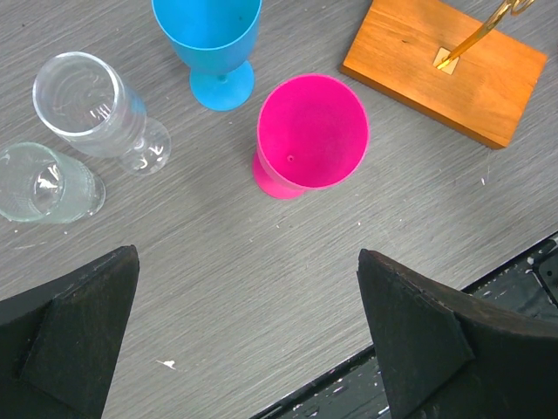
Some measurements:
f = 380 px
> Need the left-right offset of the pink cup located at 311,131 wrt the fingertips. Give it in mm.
57 right
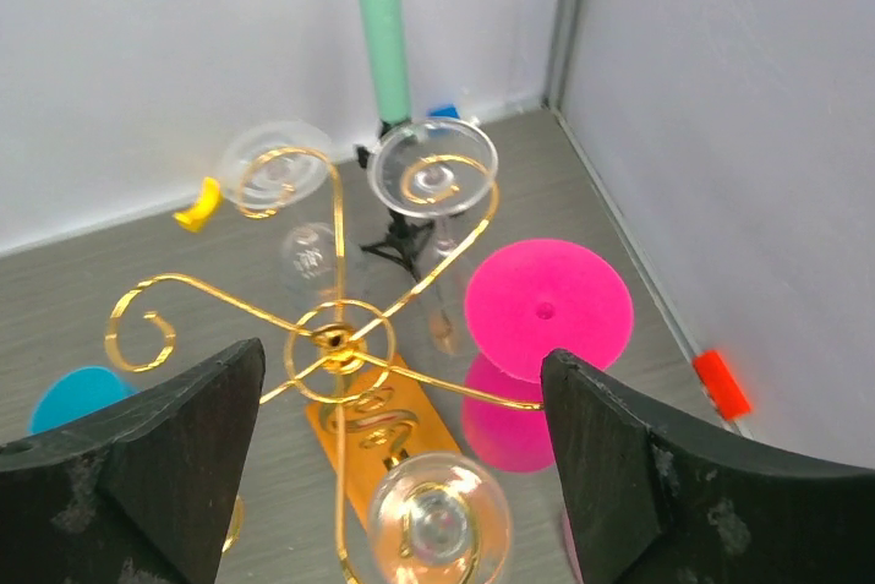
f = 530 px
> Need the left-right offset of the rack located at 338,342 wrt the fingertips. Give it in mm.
34 left
